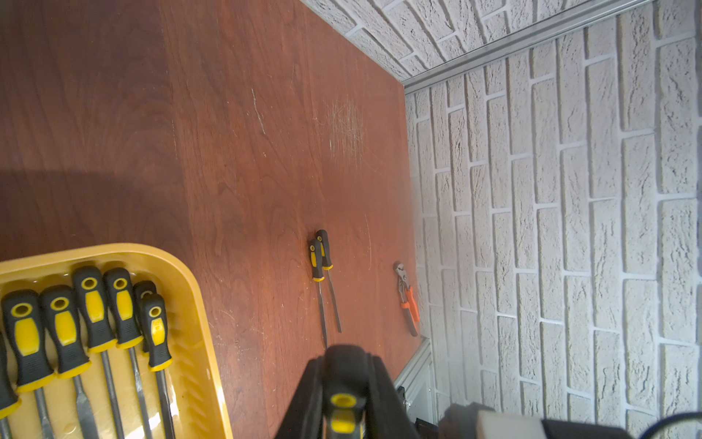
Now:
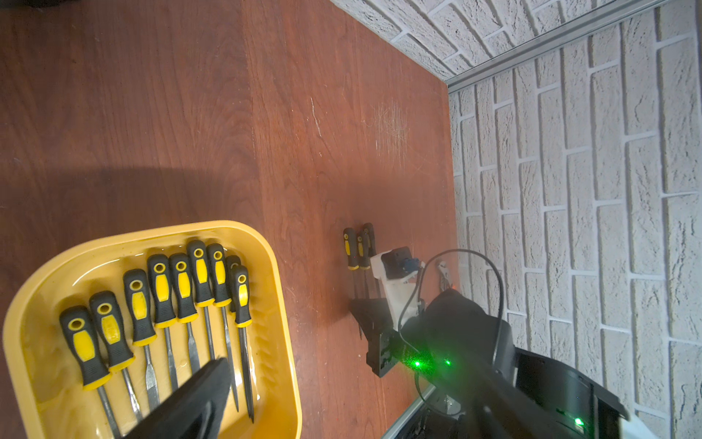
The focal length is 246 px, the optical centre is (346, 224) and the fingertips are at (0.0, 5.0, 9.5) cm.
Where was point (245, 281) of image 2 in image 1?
[159, 314]
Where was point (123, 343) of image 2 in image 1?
out of view
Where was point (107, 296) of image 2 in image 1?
out of view
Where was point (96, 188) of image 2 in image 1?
out of view
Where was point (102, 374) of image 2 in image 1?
out of view
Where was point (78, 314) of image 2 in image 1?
out of view
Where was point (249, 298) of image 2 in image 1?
[168, 333]
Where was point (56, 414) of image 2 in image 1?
out of view
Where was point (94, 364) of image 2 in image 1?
out of view
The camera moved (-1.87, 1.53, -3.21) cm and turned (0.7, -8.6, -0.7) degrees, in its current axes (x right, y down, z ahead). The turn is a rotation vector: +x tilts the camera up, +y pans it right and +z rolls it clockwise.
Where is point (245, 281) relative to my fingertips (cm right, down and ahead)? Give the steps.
In image 1: (159, 314)
Lens distortion: small
Without the rotation = (159, 314) rotated by (-0.7, 8.6, 0.7) degrees = (210, 307)
Shift in x = 210 - 245 = -35 px
Pixels from centre = 210 - 346 = -136 px
Depth = (focal length * move right - pixels from centre * move ahead) / shift = (246 * (-1.87) - (-136) * (-3.21)) / (-35) = (-460.02 - 436.56) / (-35) = -896.58 / (-35) = 25.6 cm
Right of the camera: about -10.5 cm
Down from the camera: about 5.6 cm
Offset = (right, down, depth) - fingertips = (-10.5, 5.6, 25.6) - (0.0, 5.0, 9.5) = (-10.5, 0.6, 16.1) cm
Between the fingers? no
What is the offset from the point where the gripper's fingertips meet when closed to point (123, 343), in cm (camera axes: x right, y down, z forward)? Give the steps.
In image 1: out of view, so can't triangulate
Depth by eye: about 20.1 cm
Right of the camera: about -18.4 cm
Down from the camera: about 9.1 cm
Offset = (right, down, depth) - fingertips = (-18.4, 9.1, 20.1) - (0.0, 5.0, 9.5) = (-18.4, 4.1, 10.6) cm
Between the fingers? no
